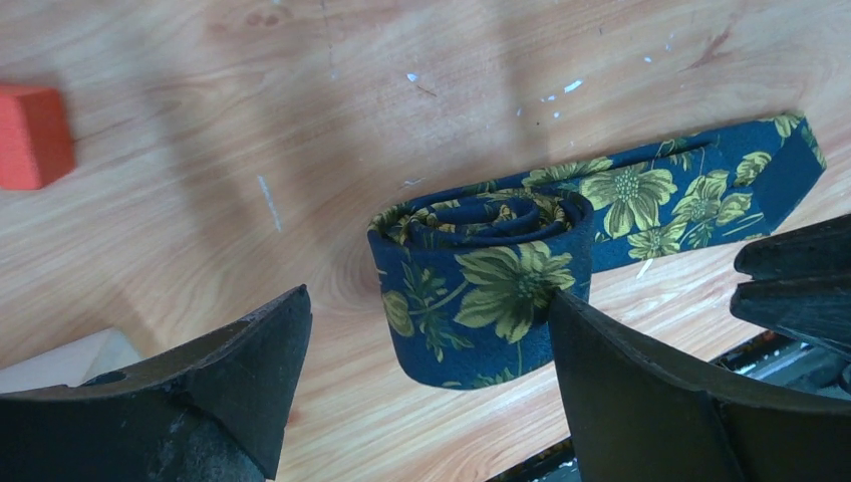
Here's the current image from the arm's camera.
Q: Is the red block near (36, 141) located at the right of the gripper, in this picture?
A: no
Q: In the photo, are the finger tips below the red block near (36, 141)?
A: Yes.
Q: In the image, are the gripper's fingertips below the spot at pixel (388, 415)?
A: No.
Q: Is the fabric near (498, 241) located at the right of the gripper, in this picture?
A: yes
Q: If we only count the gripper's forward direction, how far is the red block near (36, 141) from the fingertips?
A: Estimated 1.5 cm.
